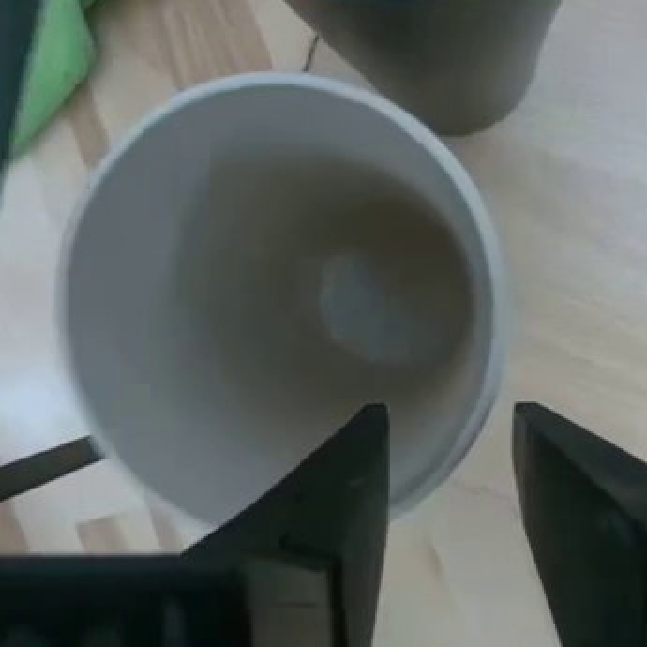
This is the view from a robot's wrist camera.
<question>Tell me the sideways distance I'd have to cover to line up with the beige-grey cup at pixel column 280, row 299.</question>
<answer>The side offset from the fingertips to the beige-grey cup at pixel column 280, row 299 works out to 4.8 cm left.</answer>
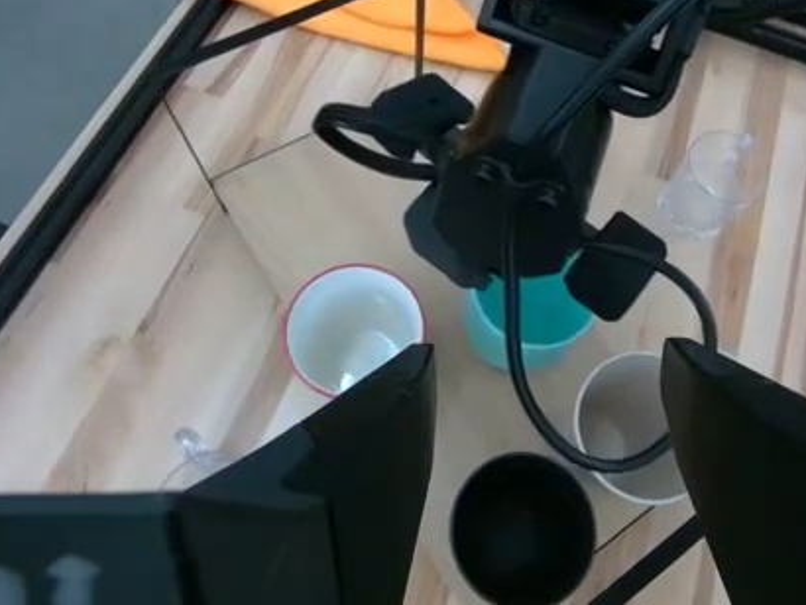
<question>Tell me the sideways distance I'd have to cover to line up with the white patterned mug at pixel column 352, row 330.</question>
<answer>The side offset from the fingertips to the white patterned mug at pixel column 352, row 330 works out to 10.7 cm left.</answer>
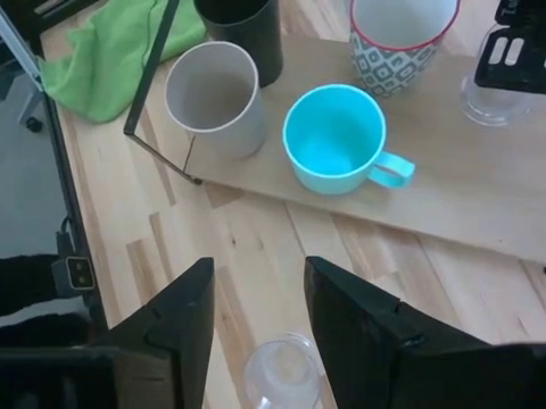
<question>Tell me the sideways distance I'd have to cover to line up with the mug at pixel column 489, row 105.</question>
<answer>The side offset from the fingertips to the mug at pixel column 489, row 105 works out to 26.0 cm right.</answer>
